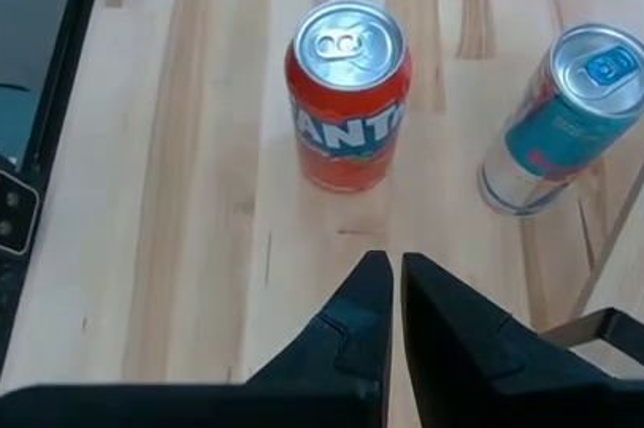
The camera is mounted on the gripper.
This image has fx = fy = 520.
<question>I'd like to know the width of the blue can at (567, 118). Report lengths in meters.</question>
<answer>Best guess: 0.050 meters.</answer>
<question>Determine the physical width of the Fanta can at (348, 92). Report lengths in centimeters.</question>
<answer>That'd be about 5.7 centimeters.</answer>
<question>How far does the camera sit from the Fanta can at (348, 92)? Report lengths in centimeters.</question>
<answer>About 24.3 centimeters from the camera.</answer>
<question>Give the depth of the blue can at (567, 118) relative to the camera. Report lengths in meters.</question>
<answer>Roughly 0.240 meters from the viewpoint.</answer>
